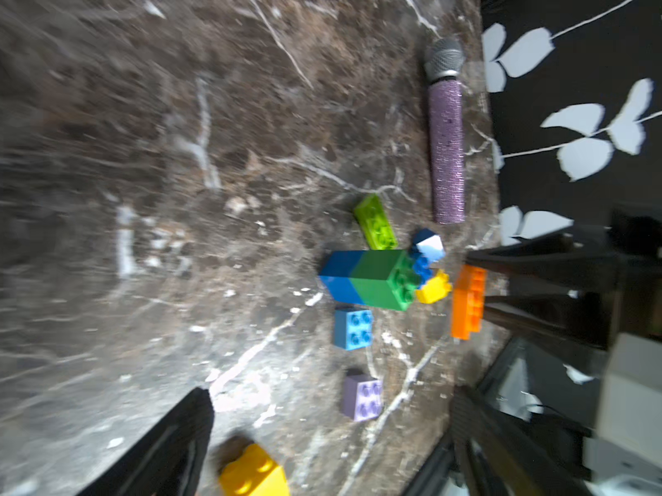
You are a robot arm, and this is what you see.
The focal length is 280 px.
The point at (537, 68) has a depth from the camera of 0.59 m.
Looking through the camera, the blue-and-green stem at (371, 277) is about 0.21 m away.
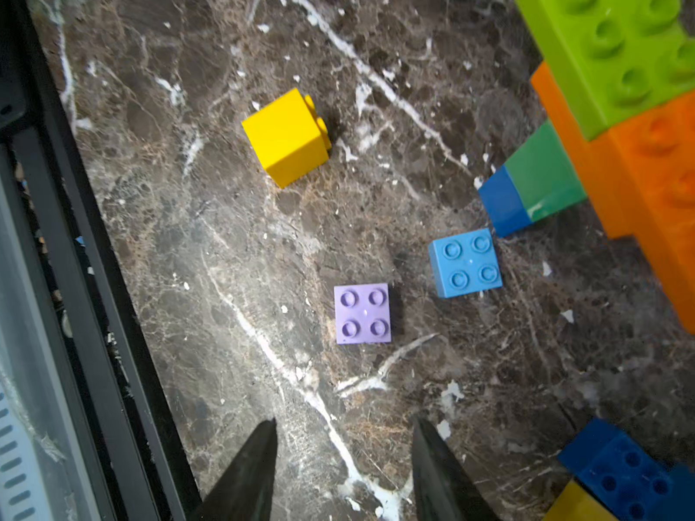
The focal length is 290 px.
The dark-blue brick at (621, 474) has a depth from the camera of 0.15 m.
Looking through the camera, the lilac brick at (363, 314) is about 0.17 m away.
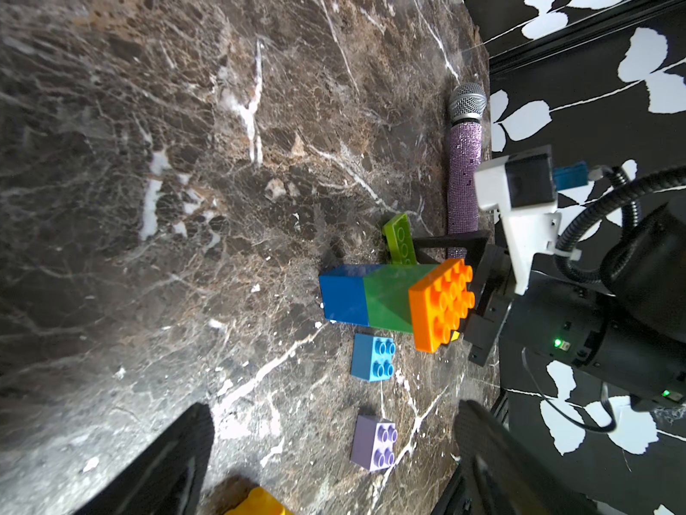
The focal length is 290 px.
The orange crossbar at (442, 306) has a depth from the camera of 0.16 m.
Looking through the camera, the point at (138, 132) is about 0.12 m away.
